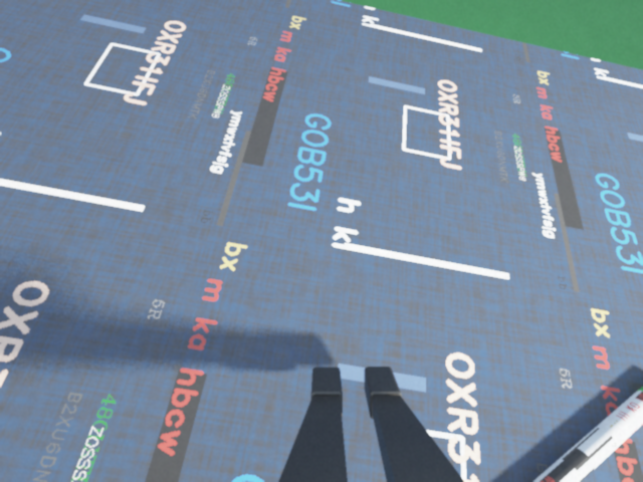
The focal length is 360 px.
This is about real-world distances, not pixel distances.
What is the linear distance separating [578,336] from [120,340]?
0.191 metres

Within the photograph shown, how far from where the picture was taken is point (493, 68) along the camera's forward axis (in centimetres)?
24.3

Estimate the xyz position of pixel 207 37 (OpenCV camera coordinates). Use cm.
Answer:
(-6.8, -12.2, 21.7)

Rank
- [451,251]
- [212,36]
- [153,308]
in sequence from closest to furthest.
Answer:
[153,308] < [451,251] < [212,36]

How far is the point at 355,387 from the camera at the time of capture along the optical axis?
0.139m

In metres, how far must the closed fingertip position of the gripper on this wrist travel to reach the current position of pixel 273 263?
0.058

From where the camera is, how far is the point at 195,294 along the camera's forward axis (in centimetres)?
14.6

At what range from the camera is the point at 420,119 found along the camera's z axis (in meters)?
0.211

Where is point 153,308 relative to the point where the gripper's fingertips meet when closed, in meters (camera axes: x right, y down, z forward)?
(-0.076, -0.021, 0.015)

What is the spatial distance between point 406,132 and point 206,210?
0.386 feet

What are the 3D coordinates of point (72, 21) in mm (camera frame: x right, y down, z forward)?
(-142, -125, 207)

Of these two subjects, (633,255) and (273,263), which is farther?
(633,255)

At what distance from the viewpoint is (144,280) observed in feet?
0.478

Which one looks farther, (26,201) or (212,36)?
(212,36)

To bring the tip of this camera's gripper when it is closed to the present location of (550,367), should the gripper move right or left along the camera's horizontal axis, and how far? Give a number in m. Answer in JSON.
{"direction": "right", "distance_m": 0.086}

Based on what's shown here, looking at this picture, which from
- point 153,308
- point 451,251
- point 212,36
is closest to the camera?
point 153,308

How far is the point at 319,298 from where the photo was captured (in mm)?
153

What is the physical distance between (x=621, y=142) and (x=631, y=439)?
0.176m

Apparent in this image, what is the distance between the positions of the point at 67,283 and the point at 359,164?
140 millimetres

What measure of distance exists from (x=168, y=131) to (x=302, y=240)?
8.9 cm

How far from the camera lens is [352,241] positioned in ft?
0.549

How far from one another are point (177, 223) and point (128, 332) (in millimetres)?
49

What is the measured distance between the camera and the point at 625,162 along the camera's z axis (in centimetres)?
21.9

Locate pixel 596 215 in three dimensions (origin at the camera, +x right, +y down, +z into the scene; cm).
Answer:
(14.9, -1.4, 19.6)

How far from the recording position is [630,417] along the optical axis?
0.140 m
